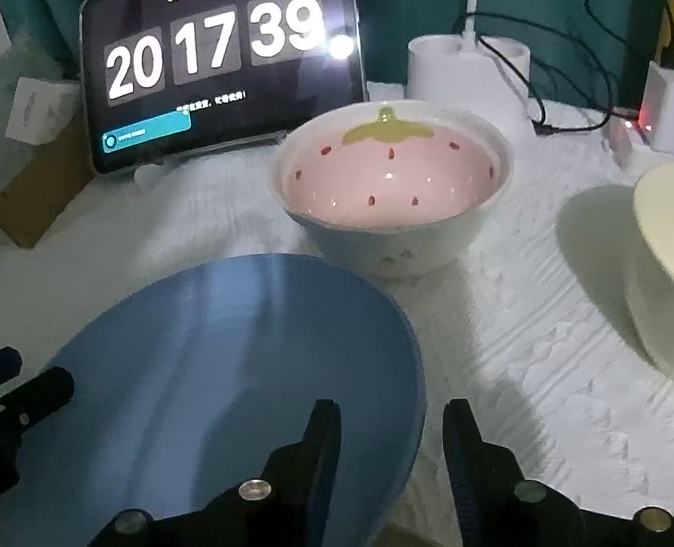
depth of the spot at [528, 166] relative to the spot at [594, 412], how much more
Report lengths in cm. 11.9
depth of the spot at [516, 168] relative to the spot at [57, 397], how much more
Report lengths in cm. 10.1
depth of the spot at [155, 294] relative to the spot at [532, 445], how much more
Report lengths in cm. 6.9
does the camera sit more than 70 centimeters from the spot at [219, 40] no
